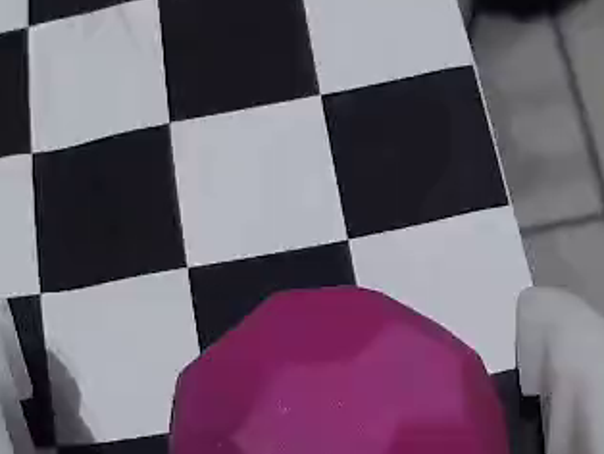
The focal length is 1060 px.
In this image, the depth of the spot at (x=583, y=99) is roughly 89.3 centimeters.
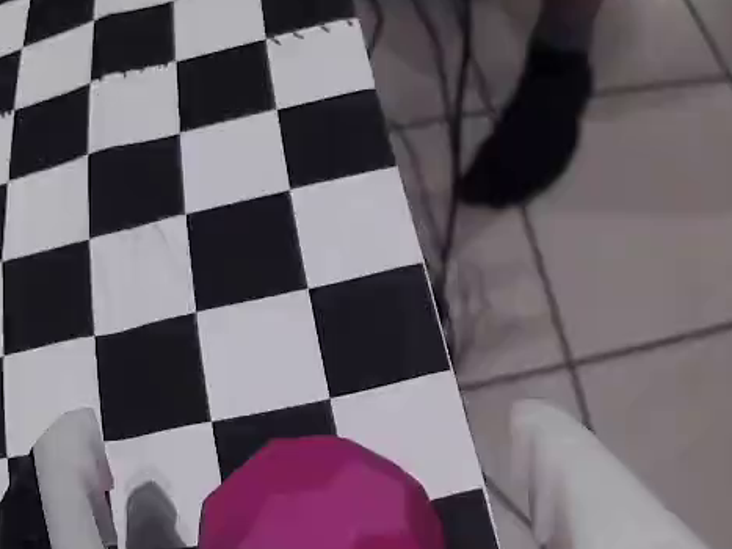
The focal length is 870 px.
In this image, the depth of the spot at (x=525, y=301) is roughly 90.6 centimeters.
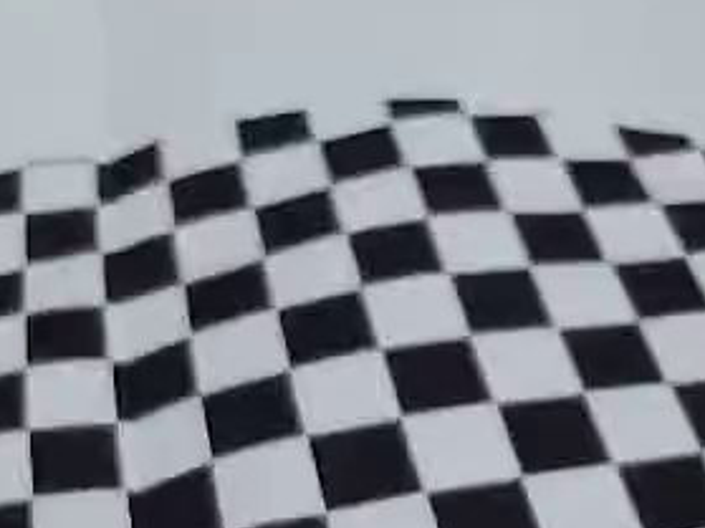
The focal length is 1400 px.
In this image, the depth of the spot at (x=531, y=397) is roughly 29.4 centimeters.
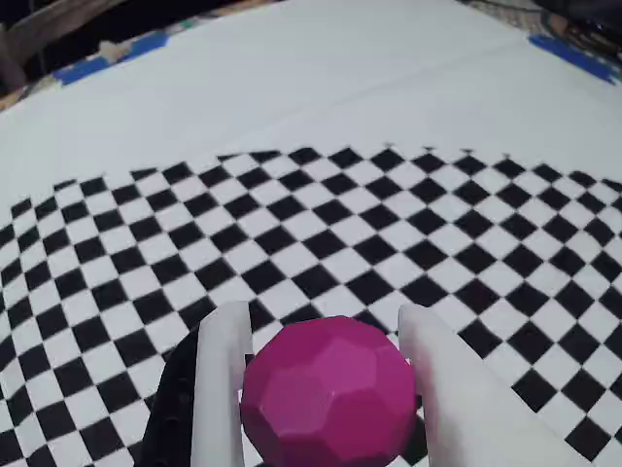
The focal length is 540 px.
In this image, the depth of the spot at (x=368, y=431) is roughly 8.7 centimeters.
